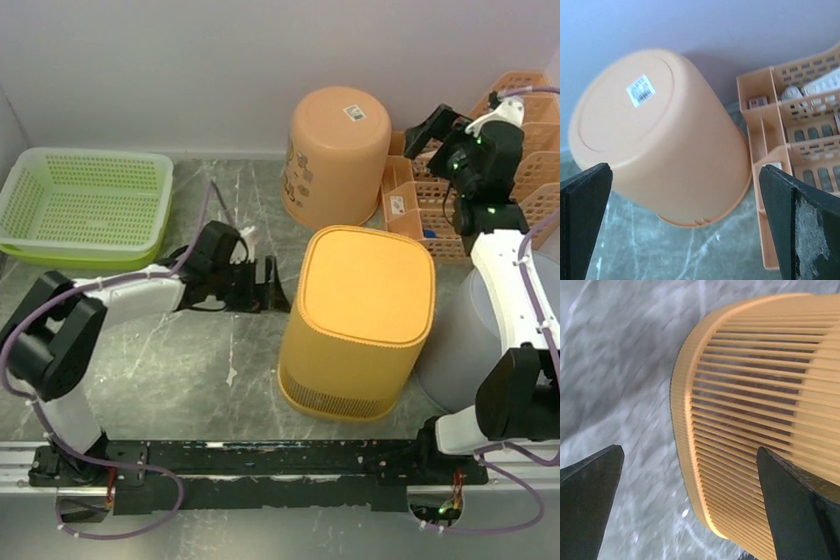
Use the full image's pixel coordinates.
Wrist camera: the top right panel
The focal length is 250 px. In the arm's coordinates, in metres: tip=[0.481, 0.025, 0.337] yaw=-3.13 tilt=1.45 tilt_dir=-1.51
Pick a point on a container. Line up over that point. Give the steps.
Container: at (685, 170)
Where the gripper would land: (773, 252)
Error right in the picture ≈ -0.066 m
Error up in the picture ≈ 0.074 m
Picture right, in the arm's axes = (cos(yaw), sin(yaw)) = (cos(-3.13), sin(-3.13)) = (-1.000, -0.012)
Picture up, in the arm's axes = (-sin(yaw), cos(yaw)) = (0.012, -1.000)
Move = error right × picture right + error up × picture up = -0.066 × (-1.000, -0.012) + 0.074 × (0.012, -1.000) = (0.067, -0.073) m
New position = tip + move = (0.481, 0.025) + (0.067, -0.073) = (0.548, -0.048) m
Distance to move = √(0.067² + (-0.073)²) = 0.099 m
Lined up before the move (within 0.02 m)? 0.099 ≥ 0.02, so no
